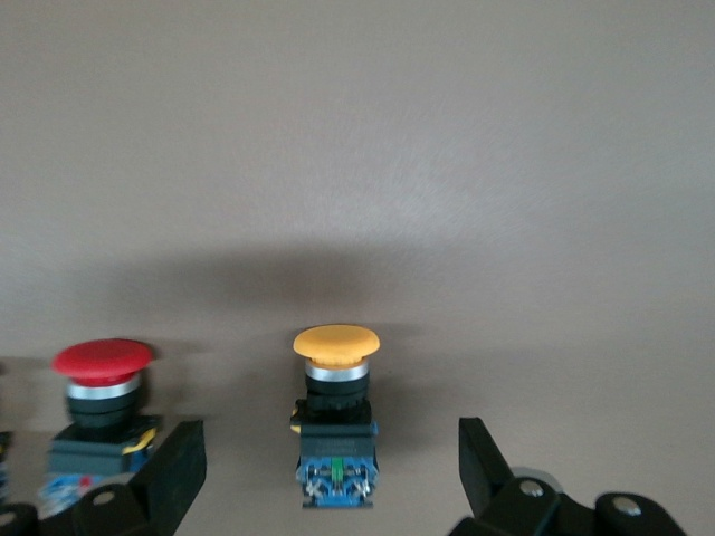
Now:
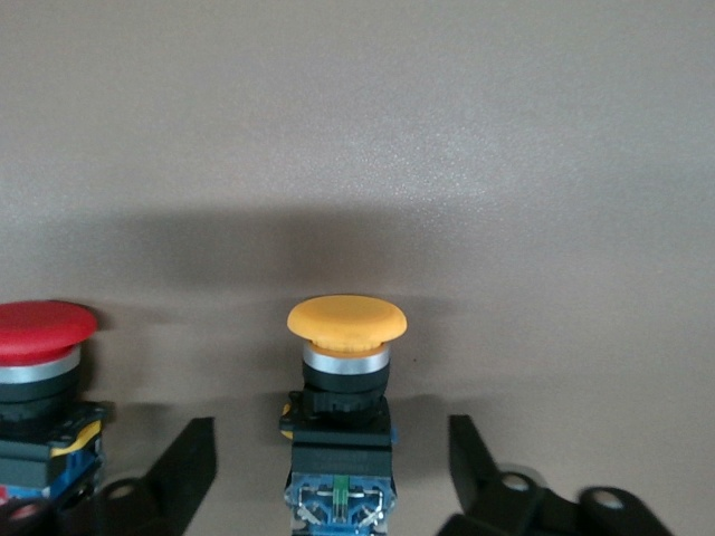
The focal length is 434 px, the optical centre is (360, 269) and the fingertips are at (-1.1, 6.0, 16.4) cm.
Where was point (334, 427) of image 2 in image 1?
[330, 421]
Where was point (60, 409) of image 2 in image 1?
[126, 419]
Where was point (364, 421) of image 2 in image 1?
[352, 416]
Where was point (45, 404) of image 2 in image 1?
[115, 415]
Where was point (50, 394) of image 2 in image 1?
[119, 408]
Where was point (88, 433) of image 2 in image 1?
[147, 437]
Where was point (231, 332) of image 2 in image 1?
[251, 356]
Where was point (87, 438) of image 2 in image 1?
[146, 441]
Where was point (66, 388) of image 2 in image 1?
[130, 403]
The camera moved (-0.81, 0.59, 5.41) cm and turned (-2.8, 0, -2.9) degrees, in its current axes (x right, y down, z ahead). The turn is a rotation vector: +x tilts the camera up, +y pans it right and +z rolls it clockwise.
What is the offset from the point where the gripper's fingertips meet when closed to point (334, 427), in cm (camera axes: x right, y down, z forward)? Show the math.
In image 1: (330, 421)
Lens distortion: small
With the camera's turn undone = (330, 421) rotated by (2.8, 0, 2.9) degrees = (323, 396)
Shift in y = 396 - 427 = -31 px
Pixels from centre = 396 - 269 = 127 px
Depth = (focal length * move down - pixels from centre * move ahead) / shift = (434 * 0.59 - 127 * 5.41) / (-31) = (256.06 - 687.07) / (-31) = -431.01 / (-31) = 13.9 cm
Right of the camera = (x - centre x) * depth / focal length = (334 - 360) * 13.9 / 434 = -0.8 cm
Down from the camera = (y - centre y) * depth / focal length = (427 - 269) * 13.9 / 434 = 5.1 cm
From the fingertips = (right, down, depth) - fingertips = (-0.8, 5.1, 13.9) - (-1.1, 6.0, 16.4) = (0.3, -0.9, -2.5) cm
Would closing now pinch that exact spot? maybe
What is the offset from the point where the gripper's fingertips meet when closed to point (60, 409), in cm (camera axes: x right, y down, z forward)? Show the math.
In image 1: (126, 419)
Lens distortion: small
With the camera's turn undone = (126, 419) rotated by (2.8, 0, 2.9) degrees = (123, 384)
Shift in x = 123 - 60 = 63 px
Pixels from centre = 123 - 360 = -237 px
Depth = (focal length * move right - pixels from centre * move ahead) / shift = (434 * (-0.81) - (-237) * 5.41) / 63 = (-351.54 - (-1282.17)) / 63 = 930.63 / 63 = 14.8 cm
Right of the camera: about -10.4 cm
Down from the camera: about 4.8 cm
From the fingertips = (right, down, depth) - fingertips = (-10.4, 4.8, 14.8) - (-1.1, 6.0, 16.4) = (-9.3, -1.2, -1.6) cm
Would closing now pinch that exact spot? no
